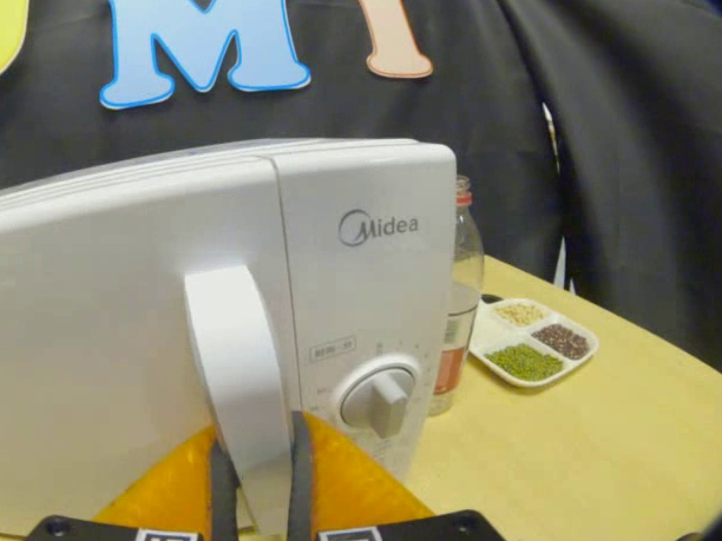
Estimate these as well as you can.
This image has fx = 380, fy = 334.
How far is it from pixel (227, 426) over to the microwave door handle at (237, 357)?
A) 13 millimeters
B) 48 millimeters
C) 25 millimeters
C
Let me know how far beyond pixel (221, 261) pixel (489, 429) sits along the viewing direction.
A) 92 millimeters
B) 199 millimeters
B
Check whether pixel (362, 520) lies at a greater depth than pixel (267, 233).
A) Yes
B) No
B
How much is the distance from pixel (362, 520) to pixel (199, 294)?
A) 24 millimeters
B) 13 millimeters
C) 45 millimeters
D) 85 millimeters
D
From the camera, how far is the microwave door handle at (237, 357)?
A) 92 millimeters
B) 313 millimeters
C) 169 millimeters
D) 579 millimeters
A
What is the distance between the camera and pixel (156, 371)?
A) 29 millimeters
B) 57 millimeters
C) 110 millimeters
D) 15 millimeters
C
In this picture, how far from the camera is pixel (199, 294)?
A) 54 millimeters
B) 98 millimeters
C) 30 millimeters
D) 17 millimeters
B
